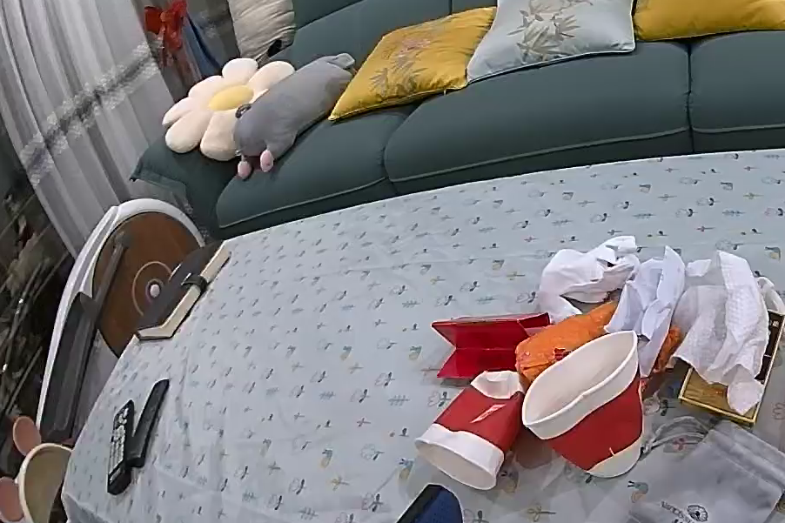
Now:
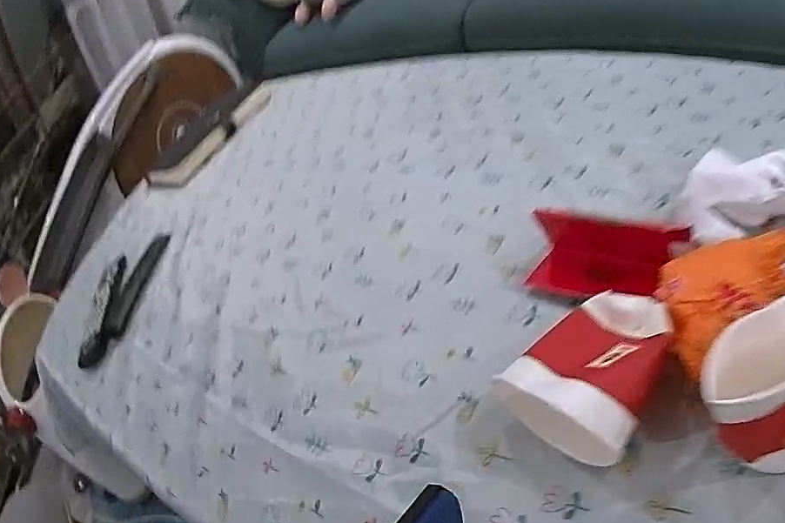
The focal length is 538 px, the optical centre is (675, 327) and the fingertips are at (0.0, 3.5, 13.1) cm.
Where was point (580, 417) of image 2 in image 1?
[470, 457]
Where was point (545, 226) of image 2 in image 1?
[444, 333]
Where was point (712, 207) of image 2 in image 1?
[562, 295]
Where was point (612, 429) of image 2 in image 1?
[490, 462]
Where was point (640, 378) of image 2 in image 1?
[505, 424]
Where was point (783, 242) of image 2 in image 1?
[609, 310]
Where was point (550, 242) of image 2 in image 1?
[452, 344]
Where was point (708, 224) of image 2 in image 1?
[560, 308]
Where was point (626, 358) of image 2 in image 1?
[496, 413]
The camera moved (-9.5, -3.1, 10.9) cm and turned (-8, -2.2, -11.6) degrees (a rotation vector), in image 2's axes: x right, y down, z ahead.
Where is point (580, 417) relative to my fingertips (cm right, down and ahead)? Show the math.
Match in image 1: (470, 457)
Lens distortion: too large to triangulate
Depth by eye ≈ 23.2 cm
Right of the camera ≈ -4.2 cm
Down from the camera ≈ 4.0 cm
Offset = (right, down, depth) - fingertips = (-4.2, 4.0, 23.2) - (0.0, 3.5, 13.1) = (-4.2, 0.5, 10.1) cm
Would the fingertips close on that exact spot? no
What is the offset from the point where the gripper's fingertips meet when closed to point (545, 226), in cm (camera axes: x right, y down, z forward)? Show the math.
Match in image 1: (444, 333)
Lens distortion: too large to triangulate
Depth by eye ≈ 33.9 cm
Right of the camera ≈ -8.5 cm
Down from the camera ≈ -6.6 cm
Offset = (right, down, depth) - fingertips = (-8.5, -6.6, 33.9) - (0.0, 3.5, 13.1) = (-8.5, -10.1, 20.8) cm
Would the fingertips close on that exact spot? no
